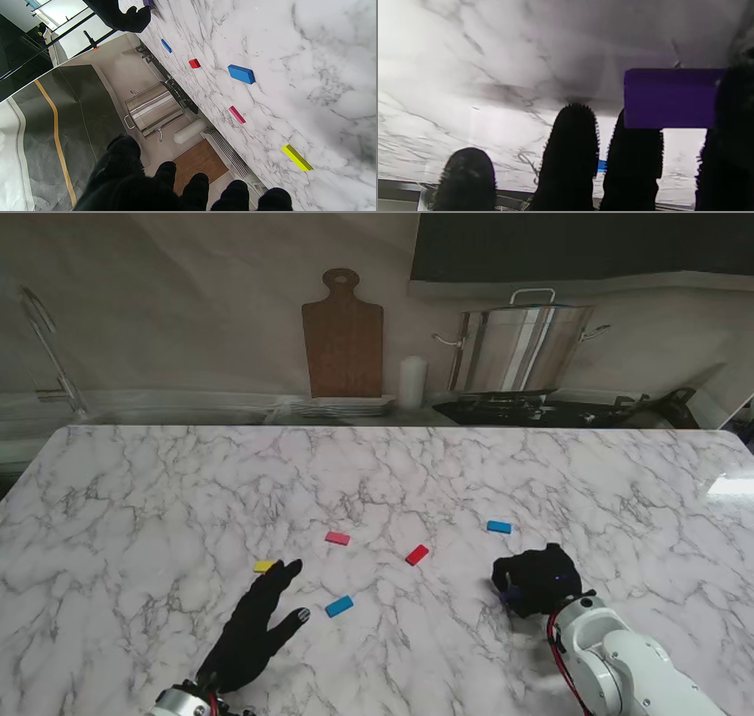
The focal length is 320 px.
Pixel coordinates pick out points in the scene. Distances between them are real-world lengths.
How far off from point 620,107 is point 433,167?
10.28 inches

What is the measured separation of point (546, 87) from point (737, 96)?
65mm

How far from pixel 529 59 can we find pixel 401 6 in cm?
3.3

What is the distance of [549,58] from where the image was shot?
0.098 meters

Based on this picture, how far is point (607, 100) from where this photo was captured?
0.123 metres

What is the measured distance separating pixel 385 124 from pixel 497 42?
0.127m

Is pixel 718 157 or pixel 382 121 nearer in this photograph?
pixel 718 157

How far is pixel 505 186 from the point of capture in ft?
1.459

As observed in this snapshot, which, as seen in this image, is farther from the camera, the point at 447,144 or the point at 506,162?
the point at 506,162

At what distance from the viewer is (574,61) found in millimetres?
98

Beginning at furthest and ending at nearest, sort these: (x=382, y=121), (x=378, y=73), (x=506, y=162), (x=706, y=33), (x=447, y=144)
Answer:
(x=506, y=162) → (x=447, y=144) → (x=382, y=121) → (x=378, y=73) → (x=706, y=33)

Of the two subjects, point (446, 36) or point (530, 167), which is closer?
point (446, 36)

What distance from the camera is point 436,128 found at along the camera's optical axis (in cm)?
18.5

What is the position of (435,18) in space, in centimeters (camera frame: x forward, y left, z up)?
(8.6, 3.1, 2.1)

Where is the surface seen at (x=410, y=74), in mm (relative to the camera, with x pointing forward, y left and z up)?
(120, 52, 10)

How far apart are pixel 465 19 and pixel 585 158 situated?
5.7 centimetres

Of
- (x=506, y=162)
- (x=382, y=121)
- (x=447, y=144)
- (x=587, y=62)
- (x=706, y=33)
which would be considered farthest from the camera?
(x=506, y=162)

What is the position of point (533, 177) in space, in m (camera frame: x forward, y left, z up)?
(0.346, 0.034, -0.077)

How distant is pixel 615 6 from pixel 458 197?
86mm

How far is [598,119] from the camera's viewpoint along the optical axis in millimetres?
145

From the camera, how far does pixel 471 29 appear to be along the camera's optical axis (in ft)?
0.291

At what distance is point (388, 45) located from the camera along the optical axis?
10.3cm

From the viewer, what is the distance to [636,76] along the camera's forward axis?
0.092 meters
